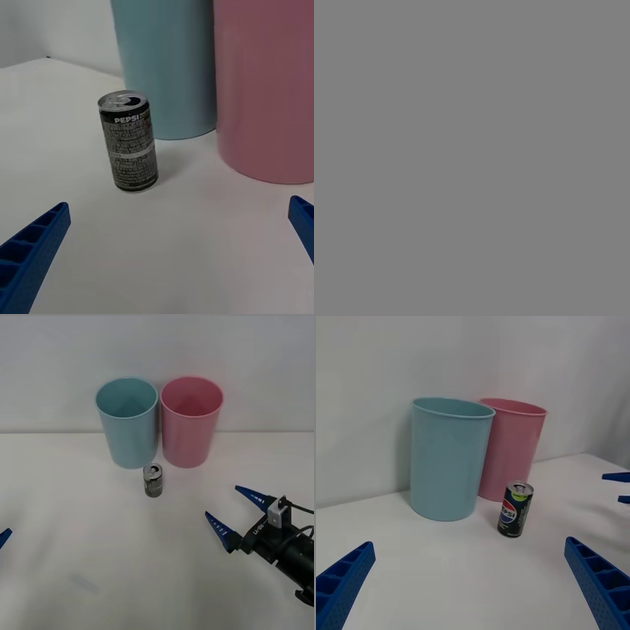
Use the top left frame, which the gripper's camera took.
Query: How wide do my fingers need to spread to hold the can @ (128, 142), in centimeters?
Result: 5.0 cm
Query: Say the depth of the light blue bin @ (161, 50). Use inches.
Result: 14.4 in
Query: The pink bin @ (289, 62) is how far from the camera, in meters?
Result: 0.257 m
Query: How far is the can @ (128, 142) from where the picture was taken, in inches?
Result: 11.8 in
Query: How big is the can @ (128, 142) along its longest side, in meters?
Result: 0.113 m
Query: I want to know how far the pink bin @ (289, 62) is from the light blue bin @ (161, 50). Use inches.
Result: 6.4 in
